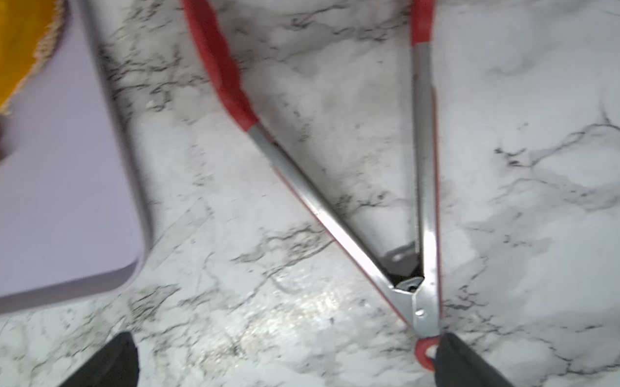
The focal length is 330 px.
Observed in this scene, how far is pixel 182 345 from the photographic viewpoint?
22.0 cm

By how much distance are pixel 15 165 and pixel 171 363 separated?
15.9 cm

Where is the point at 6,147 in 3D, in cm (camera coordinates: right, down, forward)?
(-19.6, -2.8, 19.8)

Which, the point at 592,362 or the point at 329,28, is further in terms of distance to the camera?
the point at 592,362

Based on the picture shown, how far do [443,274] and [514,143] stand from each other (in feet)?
0.254

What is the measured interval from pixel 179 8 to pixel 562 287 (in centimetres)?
26.0

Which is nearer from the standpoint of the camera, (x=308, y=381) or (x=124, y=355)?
(x=124, y=355)

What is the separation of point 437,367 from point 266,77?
14.8 cm

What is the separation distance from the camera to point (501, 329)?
20.2 cm

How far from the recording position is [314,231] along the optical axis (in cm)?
19.8

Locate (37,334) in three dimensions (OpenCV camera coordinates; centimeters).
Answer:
(-19.3, 9.3, 22.7)

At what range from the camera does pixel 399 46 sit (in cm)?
17.4

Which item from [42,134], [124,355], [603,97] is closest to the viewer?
[124,355]

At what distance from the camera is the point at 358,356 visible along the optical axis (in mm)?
213

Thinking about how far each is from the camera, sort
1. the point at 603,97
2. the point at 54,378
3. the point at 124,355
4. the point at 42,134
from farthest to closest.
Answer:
the point at 54,378, the point at 42,134, the point at 603,97, the point at 124,355

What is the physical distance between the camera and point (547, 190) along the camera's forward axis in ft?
0.606

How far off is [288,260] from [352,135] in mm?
80

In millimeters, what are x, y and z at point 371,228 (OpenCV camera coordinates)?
(35, 18, 195)

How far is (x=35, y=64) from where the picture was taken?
167mm

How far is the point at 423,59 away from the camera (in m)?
0.160

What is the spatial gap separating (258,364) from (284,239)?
0.081 m

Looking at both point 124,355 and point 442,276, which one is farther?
point 442,276

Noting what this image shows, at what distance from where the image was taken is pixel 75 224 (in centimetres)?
20.5
